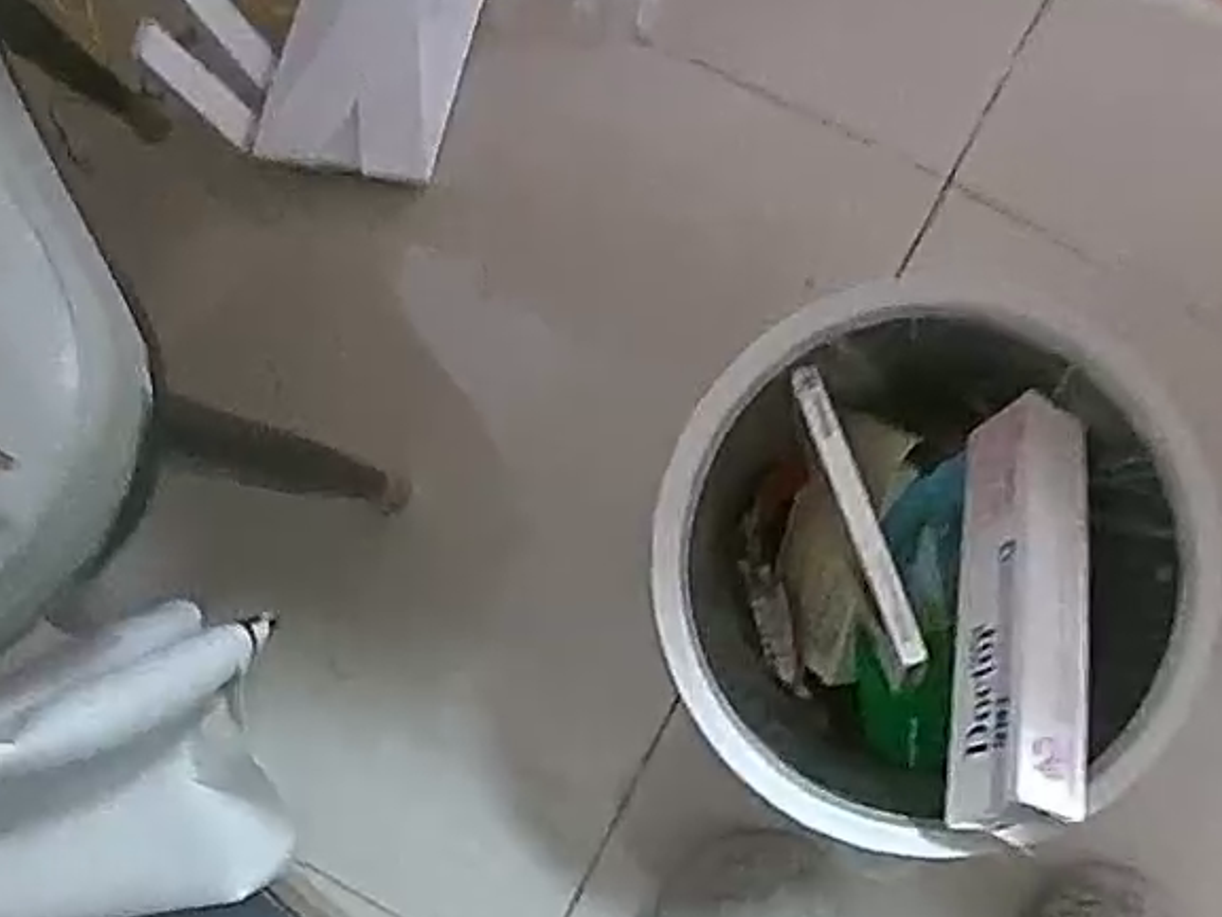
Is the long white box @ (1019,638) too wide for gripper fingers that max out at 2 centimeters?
Yes.
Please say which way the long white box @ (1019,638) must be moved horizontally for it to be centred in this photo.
left
